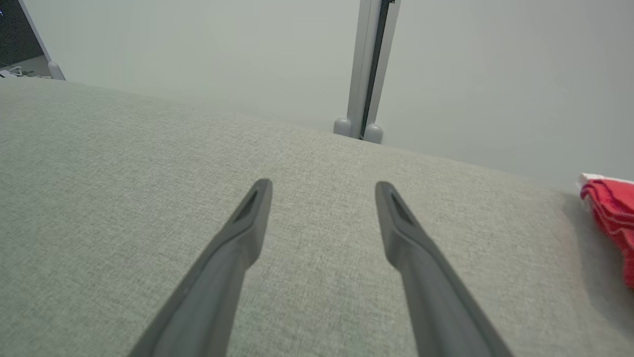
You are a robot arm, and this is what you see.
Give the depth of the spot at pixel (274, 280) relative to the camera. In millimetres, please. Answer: 146 millimetres
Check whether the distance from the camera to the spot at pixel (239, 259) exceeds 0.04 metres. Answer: Yes
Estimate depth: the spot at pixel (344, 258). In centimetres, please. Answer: 15.9 centimetres
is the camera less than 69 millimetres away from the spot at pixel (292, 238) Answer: No
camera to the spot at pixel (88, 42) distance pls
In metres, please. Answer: 0.696 metres
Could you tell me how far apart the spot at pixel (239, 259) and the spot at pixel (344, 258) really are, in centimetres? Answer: 9.5 centimetres
